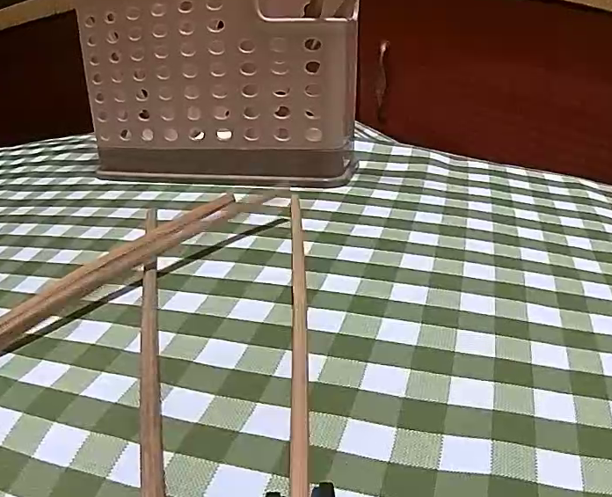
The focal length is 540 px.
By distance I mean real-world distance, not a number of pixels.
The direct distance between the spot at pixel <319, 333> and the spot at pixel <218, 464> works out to seven centimetres.
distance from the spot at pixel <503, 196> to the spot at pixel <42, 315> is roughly twenty-seven centimetres
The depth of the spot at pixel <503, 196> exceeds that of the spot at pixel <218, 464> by nineteen centimetres.
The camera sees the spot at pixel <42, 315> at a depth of twenty centimetres.
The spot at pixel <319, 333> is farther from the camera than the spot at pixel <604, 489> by seven centimetres.
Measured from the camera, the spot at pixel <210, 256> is twenty-five centimetres away.
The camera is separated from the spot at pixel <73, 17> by seventy-five centimetres.
